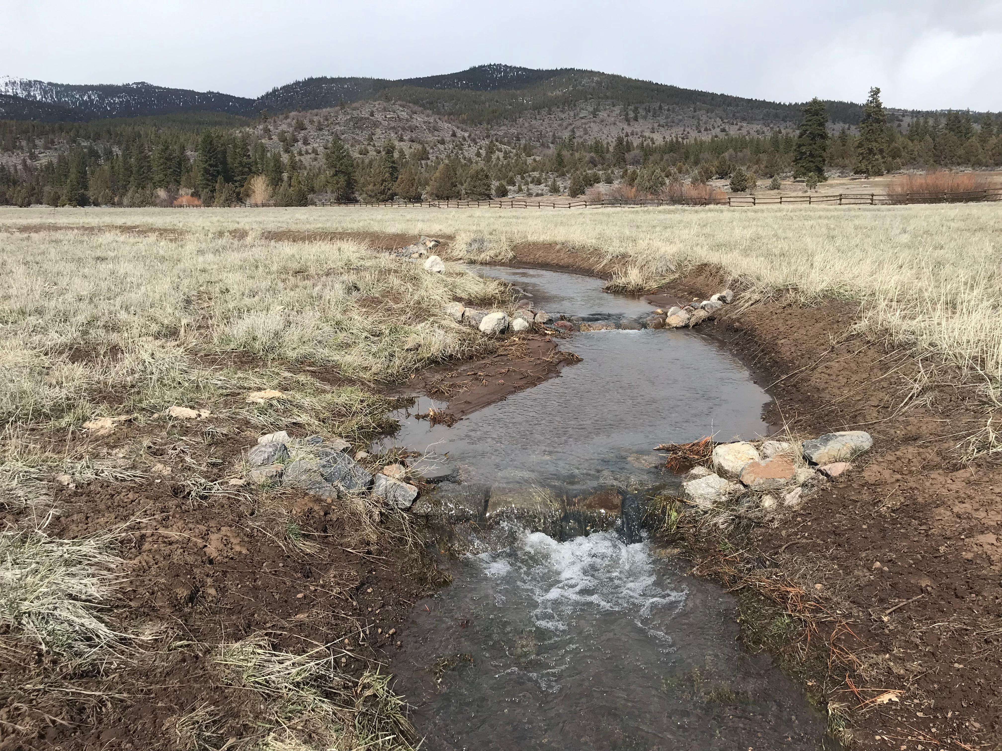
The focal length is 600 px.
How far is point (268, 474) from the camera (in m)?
6.02
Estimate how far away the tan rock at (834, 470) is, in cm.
626.2
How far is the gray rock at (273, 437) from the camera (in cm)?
669.1
